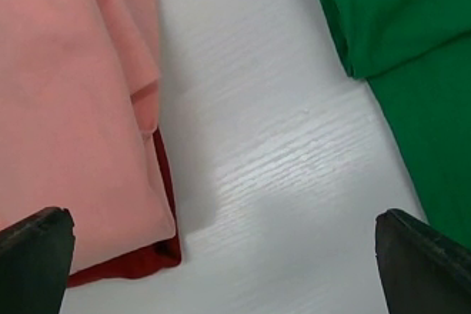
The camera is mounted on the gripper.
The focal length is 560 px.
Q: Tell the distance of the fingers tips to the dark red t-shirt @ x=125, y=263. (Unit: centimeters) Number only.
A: 13.9
